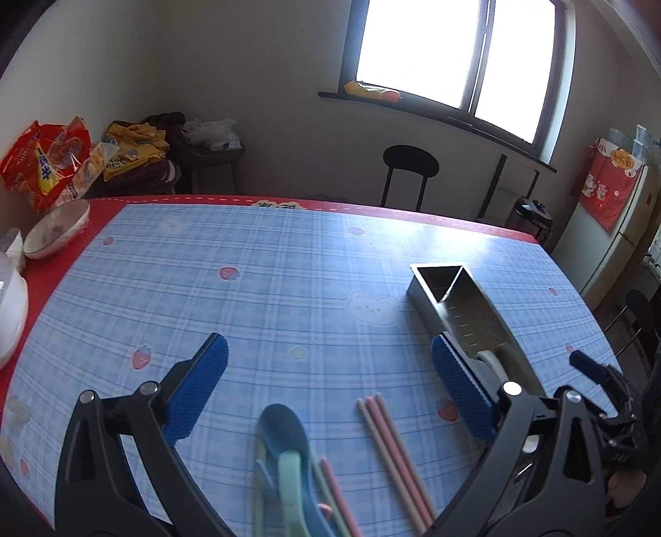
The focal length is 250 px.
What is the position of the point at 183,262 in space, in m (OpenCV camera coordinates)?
(-0.210, -0.005, 0.321)

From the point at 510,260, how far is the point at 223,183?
3.774 ft

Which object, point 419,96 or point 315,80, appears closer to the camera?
point 315,80

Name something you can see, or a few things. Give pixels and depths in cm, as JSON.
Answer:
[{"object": "table", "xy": [288, 264], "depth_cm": 34.8}, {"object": "blue spoon", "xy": [285, 438], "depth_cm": 16.6}]

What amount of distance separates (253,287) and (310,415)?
170 mm

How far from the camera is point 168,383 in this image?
0.066 meters

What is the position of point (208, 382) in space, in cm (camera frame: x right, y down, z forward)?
(-4.8, 4.6, 8.5)

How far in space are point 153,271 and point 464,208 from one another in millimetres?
1497

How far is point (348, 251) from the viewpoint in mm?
389

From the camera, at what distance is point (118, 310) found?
236mm

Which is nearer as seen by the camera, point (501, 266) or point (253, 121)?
point (501, 266)

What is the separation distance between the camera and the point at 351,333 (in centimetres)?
27.5

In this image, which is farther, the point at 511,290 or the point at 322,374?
the point at 511,290

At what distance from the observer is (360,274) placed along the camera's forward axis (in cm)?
35.3

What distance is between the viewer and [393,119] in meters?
1.010

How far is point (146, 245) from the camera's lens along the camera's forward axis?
334mm

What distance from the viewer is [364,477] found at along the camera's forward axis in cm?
15.6

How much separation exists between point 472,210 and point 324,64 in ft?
3.729
